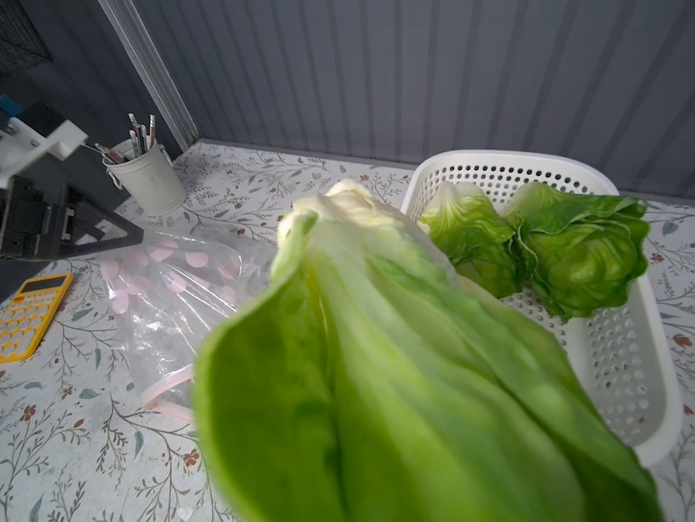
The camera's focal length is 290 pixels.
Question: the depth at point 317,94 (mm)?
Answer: 577

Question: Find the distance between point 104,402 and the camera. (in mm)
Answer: 368

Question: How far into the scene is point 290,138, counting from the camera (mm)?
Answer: 684

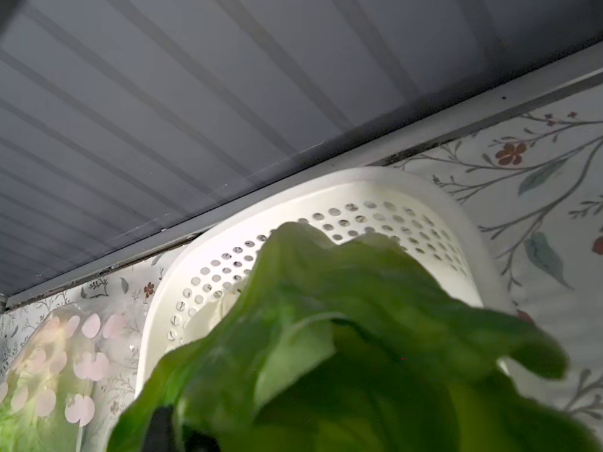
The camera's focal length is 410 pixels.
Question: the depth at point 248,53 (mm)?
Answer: 300

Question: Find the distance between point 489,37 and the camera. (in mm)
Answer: 308

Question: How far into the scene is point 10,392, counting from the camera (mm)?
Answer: 408

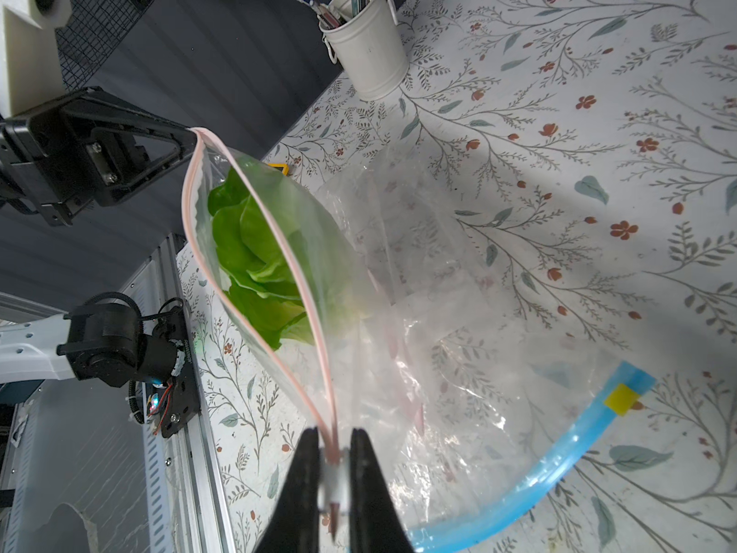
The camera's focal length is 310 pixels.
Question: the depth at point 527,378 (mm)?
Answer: 265

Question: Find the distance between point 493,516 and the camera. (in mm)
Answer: 243

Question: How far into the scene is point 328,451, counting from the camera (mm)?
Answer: 91

